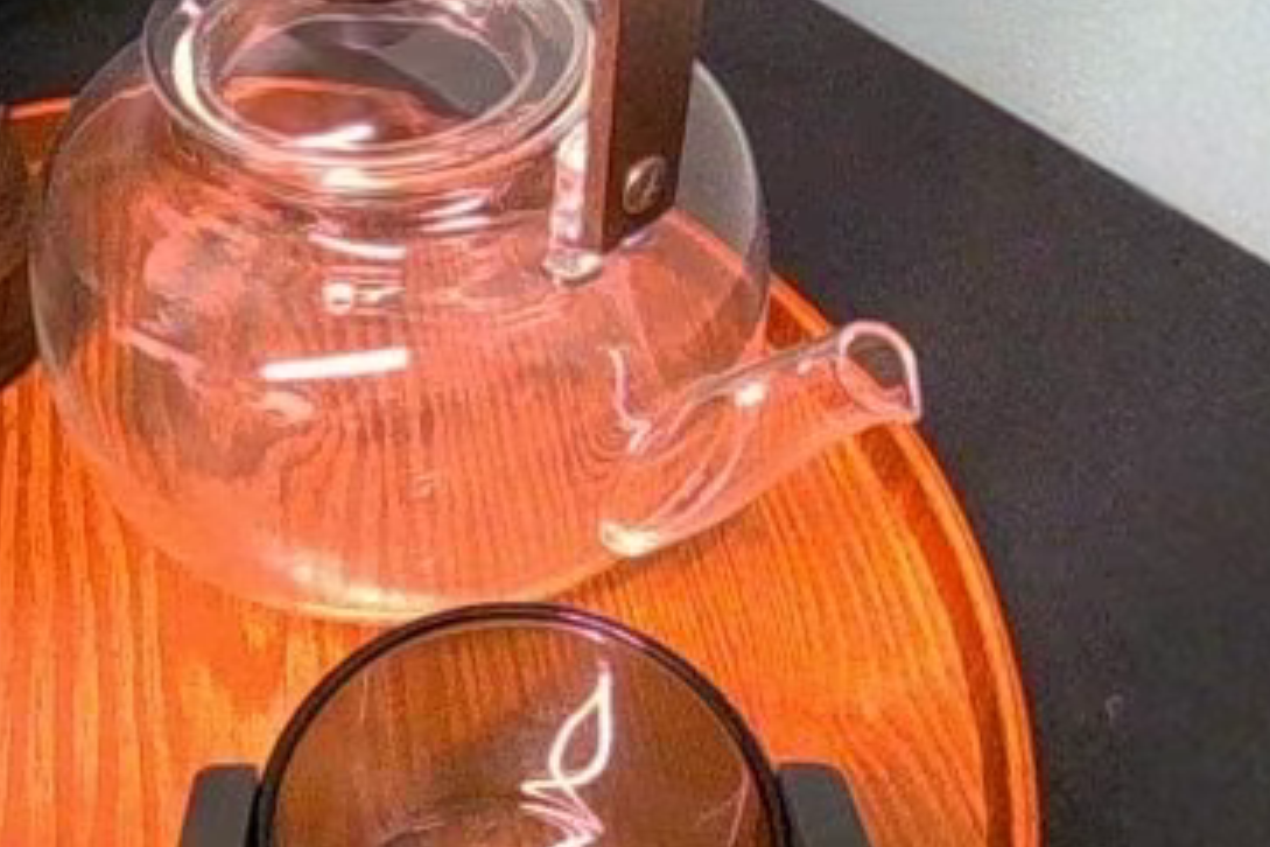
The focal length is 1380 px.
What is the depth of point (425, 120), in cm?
22.4
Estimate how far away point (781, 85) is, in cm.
39.6
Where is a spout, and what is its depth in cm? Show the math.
Pixel: (767, 414)
Edges: (722, 376), (775, 478)
Size in the image = √((775 - 722)² + (478 - 376)²) = 115 px
Real size ≈ 1.8 cm
Distance from the camera = focal length · real size / size in the image = 1380 · 1.8 / 115 = 21.6 cm
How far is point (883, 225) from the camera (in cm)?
35.2
